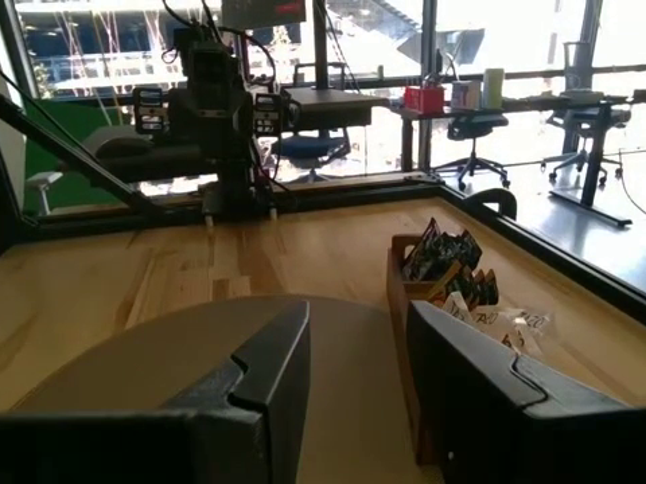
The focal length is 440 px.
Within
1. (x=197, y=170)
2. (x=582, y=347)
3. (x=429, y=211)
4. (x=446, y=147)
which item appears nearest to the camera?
(x=582, y=347)

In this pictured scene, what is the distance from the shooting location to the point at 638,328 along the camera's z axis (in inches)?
15.95

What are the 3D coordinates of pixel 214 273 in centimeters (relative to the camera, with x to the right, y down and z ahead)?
(-13.8, 4.0, 55.5)

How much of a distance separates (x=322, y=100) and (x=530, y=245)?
71.2 cm

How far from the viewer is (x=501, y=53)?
3425 millimetres

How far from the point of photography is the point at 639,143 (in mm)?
3884

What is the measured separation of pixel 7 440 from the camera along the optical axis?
1.35 inches

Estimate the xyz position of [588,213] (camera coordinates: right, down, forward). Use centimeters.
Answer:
(182.7, -19.9, 297.5)

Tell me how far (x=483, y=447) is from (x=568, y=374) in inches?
13.56

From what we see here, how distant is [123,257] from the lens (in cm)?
61.3

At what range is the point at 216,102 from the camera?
55.2 cm

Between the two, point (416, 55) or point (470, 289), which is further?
point (416, 55)

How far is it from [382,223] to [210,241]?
0.268 m

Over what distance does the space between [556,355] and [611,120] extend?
10.185 feet

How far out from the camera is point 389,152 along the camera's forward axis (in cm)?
311.5

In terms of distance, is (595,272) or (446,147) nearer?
(595,272)

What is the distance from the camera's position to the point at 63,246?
2.171ft

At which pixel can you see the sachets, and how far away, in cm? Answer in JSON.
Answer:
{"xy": [456, 274], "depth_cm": 37.1}
